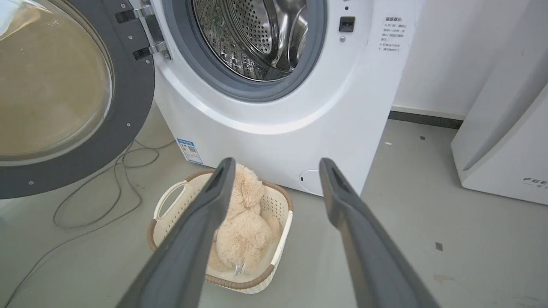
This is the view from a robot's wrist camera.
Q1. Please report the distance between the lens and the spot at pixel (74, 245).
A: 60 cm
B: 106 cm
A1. A: 60 cm

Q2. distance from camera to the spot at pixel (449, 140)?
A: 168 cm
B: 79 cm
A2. B: 79 cm

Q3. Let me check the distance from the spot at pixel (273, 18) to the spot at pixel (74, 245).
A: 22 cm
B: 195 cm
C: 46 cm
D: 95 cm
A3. D: 95 cm

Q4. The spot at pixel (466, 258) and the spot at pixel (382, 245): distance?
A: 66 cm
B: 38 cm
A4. A: 66 cm

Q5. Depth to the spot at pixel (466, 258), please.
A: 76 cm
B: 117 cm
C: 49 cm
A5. C: 49 cm

